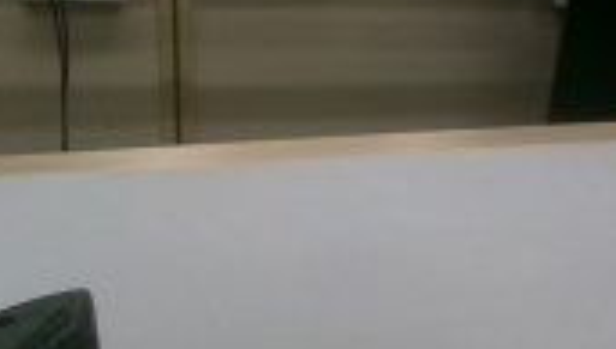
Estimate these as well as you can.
Which is farther away in this picture, the point at (333, 116) or the point at (495, 138)? -> the point at (333, 116)
distance from camera to the point at (578, 26)? -> around 1.51 m
Find the distance between the point at (174, 55) and the camera. -> around 1.56 m
Next: the point at (362, 311) or the point at (37, 131), which is closer to the camera? -> the point at (362, 311)
what is distance of the point at (354, 250) to the camera -> around 0.37 m
